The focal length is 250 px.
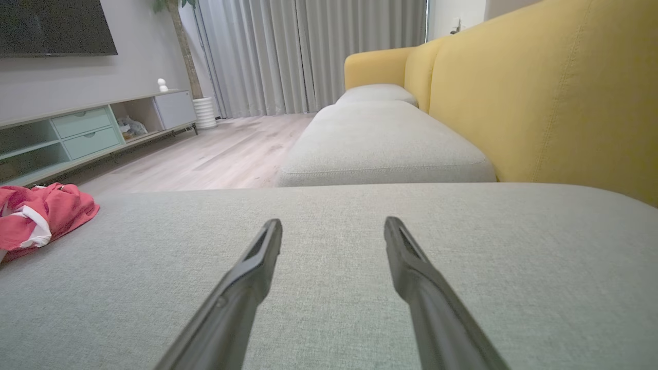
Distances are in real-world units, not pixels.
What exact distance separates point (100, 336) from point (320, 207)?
0.857ft

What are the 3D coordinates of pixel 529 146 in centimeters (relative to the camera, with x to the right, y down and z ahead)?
(43.0, -12.6, 53.1)

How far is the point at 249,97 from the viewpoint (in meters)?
3.733

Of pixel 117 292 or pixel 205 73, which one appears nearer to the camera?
pixel 117 292

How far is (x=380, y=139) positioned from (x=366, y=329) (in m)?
0.606

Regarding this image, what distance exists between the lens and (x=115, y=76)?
2.328 metres

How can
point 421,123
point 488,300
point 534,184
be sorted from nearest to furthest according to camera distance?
point 488,300, point 534,184, point 421,123

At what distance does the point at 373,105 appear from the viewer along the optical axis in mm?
1310

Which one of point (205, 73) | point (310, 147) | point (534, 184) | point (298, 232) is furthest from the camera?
point (205, 73)

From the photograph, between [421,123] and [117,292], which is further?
[421,123]

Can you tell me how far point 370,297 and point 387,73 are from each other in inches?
110.33

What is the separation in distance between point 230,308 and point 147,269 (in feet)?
0.891

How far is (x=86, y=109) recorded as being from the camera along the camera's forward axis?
1.752 metres

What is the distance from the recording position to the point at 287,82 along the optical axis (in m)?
3.572

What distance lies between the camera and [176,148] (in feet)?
8.089

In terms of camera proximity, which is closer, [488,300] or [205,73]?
[488,300]

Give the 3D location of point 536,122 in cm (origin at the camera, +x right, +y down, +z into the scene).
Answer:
(42.6, -17.0, 50.7)

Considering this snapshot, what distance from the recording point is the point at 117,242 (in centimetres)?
32.8

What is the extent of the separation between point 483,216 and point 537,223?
0.058m

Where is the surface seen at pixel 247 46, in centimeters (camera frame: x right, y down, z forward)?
(-112.8, -217.8, 342.8)

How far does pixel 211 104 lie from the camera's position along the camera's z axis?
10.486ft

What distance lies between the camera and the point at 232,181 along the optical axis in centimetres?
155.9

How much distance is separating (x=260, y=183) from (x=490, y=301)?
1.405m
